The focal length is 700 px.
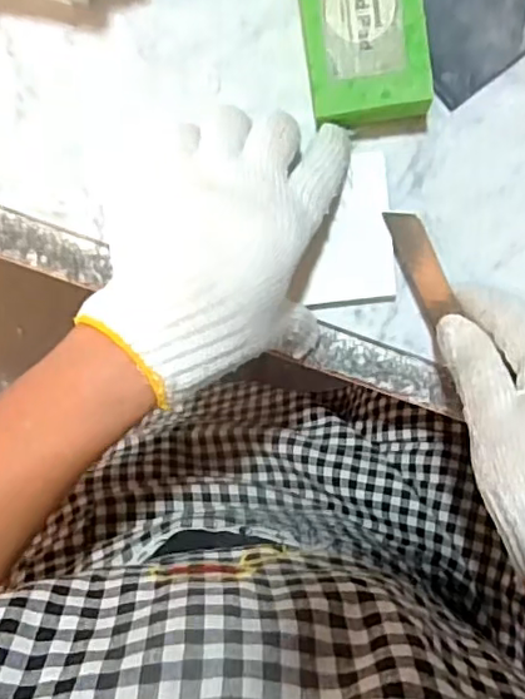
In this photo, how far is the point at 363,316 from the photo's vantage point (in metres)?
0.39

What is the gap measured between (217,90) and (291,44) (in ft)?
0.15

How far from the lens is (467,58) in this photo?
0.39m

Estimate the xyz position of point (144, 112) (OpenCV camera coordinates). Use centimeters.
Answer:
(-6.3, -12.4, 39.3)

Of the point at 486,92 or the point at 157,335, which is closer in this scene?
the point at 157,335

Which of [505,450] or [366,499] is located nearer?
[505,450]

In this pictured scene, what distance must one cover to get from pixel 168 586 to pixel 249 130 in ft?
0.70

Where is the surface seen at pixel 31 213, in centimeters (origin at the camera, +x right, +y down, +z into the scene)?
(-12.7, -7.3, 39.9)

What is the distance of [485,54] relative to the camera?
0.39m

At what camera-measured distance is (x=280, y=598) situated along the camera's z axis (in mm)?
236

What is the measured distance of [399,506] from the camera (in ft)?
1.49

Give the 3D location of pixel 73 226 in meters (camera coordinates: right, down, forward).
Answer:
(-0.104, -0.066, 0.399)

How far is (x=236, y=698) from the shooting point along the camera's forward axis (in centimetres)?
19.1

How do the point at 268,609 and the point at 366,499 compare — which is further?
the point at 366,499

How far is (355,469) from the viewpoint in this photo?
1.567 feet

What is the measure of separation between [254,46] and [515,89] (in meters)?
0.14

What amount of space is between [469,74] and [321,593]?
28.6 cm

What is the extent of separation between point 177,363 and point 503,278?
20.1 cm

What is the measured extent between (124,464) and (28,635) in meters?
0.30

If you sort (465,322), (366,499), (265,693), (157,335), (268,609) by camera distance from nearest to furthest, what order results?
1. (265,693)
2. (268,609)
3. (157,335)
4. (465,322)
5. (366,499)

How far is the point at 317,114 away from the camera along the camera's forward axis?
0.37 metres

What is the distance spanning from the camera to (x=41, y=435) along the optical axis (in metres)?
0.29

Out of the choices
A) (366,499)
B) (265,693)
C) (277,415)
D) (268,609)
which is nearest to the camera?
(265,693)
